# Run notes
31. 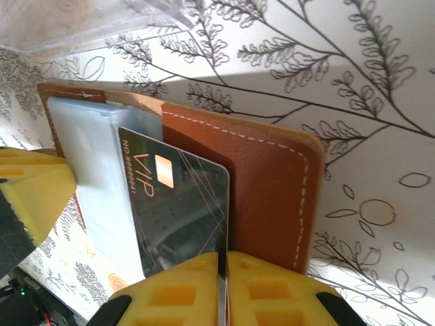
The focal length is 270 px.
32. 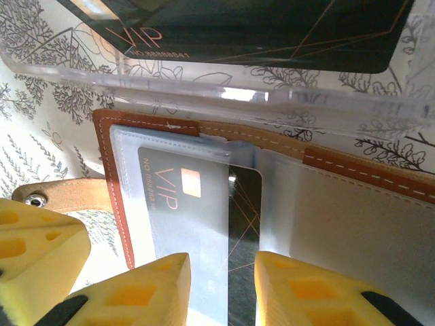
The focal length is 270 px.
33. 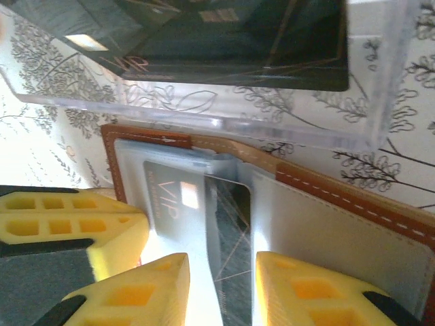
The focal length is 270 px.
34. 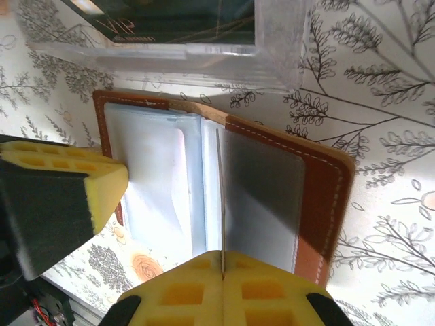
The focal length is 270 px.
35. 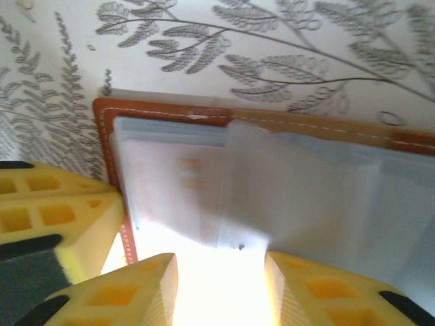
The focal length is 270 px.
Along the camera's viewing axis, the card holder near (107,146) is 0.113 meters out.
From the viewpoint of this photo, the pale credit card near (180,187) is 0.100 meters away.
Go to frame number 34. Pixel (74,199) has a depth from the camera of 0.127 meters.
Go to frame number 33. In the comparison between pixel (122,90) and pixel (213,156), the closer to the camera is pixel (213,156).
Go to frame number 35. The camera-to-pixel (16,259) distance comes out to 0.071 meters.
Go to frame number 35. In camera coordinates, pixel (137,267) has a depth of 0.078 meters.
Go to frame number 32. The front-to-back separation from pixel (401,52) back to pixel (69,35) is 0.052 meters.
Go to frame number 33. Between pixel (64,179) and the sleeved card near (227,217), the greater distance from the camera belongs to pixel (64,179).
